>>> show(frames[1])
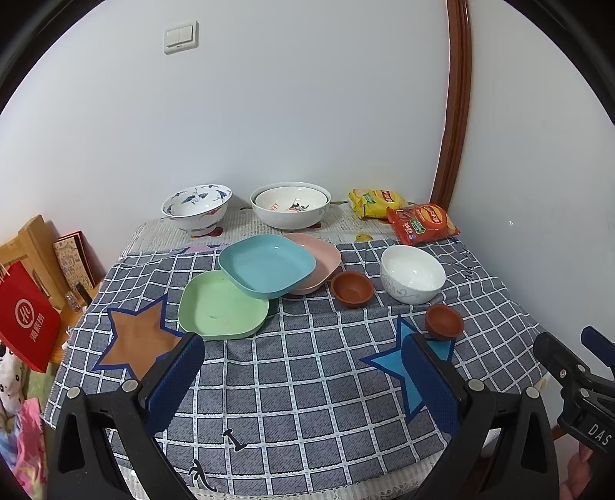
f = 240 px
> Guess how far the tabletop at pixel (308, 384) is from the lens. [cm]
around 27.7 centimeters
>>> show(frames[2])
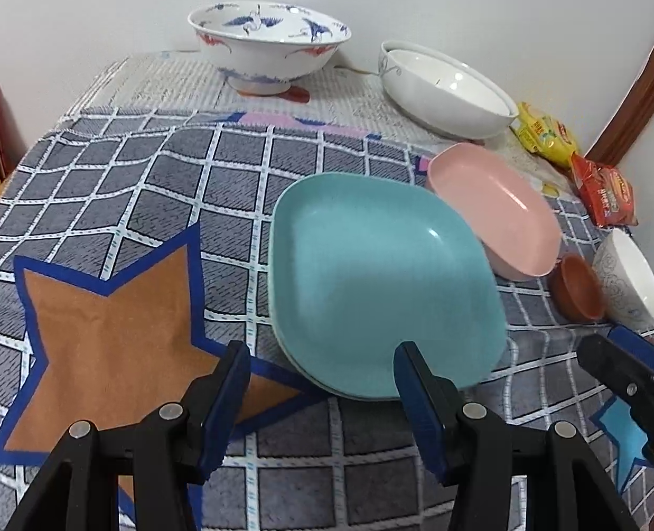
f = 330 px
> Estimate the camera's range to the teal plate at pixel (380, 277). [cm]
around 19.7 centimeters
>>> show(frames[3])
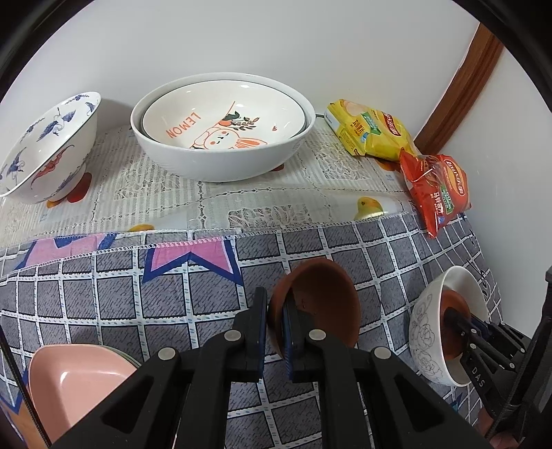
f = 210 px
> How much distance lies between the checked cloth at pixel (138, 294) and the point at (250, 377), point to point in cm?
around 12.2 centimeters
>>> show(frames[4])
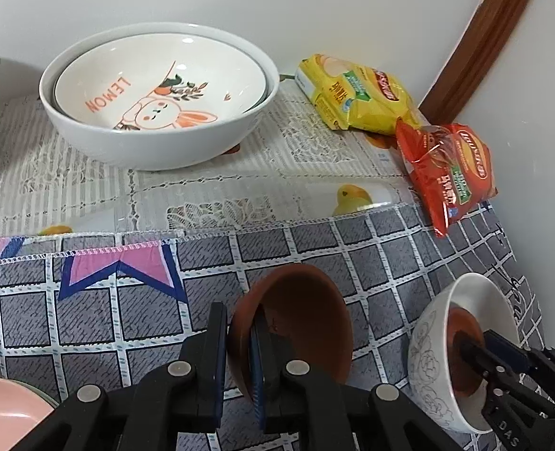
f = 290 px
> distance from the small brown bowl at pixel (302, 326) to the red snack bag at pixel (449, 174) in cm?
around 23.6 centimeters
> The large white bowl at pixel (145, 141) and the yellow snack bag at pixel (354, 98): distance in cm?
around 22.3 centimeters
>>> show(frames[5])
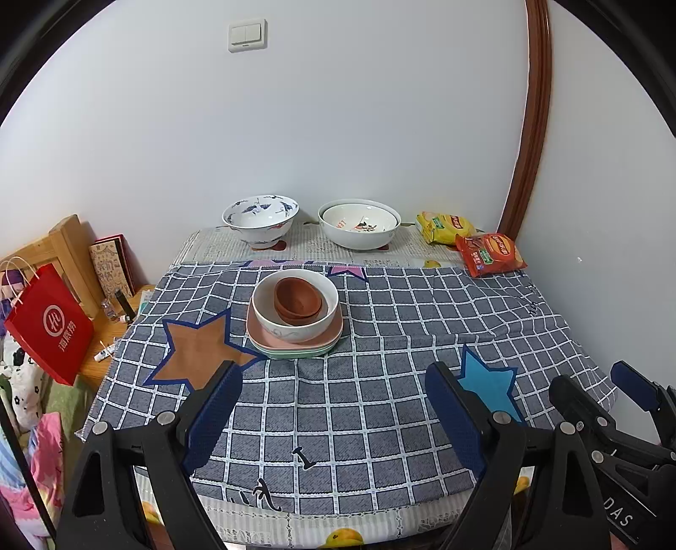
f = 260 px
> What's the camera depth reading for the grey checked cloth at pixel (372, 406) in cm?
around 31.7 centimeters
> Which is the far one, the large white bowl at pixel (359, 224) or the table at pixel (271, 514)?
the large white bowl
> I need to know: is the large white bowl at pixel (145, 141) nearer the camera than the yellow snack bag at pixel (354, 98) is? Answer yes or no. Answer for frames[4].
yes
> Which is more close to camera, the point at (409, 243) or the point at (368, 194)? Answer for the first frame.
the point at (409, 243)
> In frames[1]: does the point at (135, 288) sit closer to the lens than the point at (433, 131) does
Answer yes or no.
yes
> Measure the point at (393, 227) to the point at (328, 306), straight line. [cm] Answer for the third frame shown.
around 15.2 centimeters
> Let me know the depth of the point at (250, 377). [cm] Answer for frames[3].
around 6.3 centimeters
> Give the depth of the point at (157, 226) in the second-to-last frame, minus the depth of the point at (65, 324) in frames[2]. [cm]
5.6 centimeters
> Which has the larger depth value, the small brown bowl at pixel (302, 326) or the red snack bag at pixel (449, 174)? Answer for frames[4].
the red snack bag
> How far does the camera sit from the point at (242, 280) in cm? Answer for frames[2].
around 18.6 centimeters
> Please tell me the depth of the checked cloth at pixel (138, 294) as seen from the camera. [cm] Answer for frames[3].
around 13.8 centimeters
